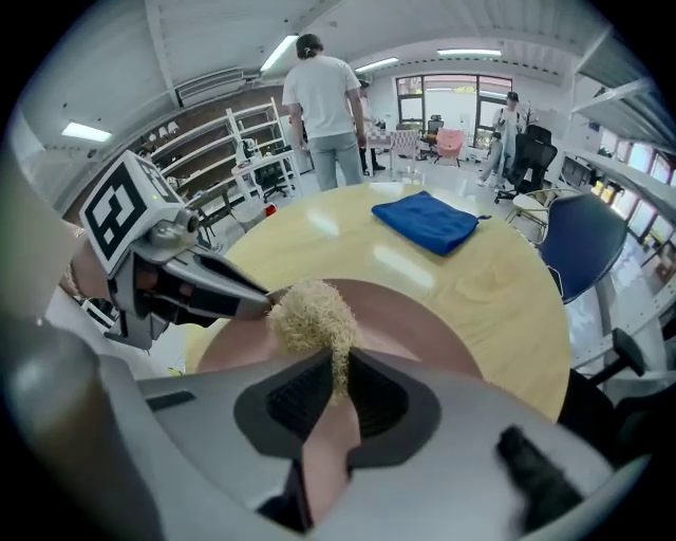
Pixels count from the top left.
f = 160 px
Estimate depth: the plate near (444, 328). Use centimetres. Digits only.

12.5

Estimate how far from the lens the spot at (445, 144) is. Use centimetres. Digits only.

295.9

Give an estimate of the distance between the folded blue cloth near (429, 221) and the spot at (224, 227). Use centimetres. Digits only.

305.8

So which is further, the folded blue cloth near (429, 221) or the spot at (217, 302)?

folded blue cloth near (429, 221)

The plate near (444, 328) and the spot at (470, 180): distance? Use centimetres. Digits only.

390.8

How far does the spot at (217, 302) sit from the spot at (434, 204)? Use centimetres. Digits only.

35.8

